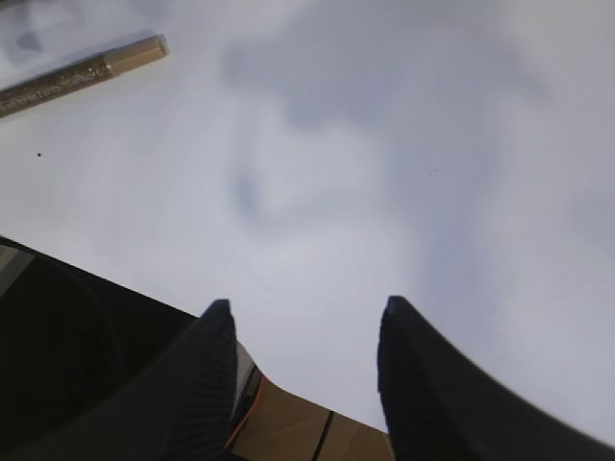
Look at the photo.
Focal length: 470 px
Point (369, 296) has a depth from the camera of 0.31 meters.
The range from the camera to point (357, 250) is 0.30 meters.
In this photo, of point (498, 438) and point (13, 183), the one closer to the camera is point (498, 438).
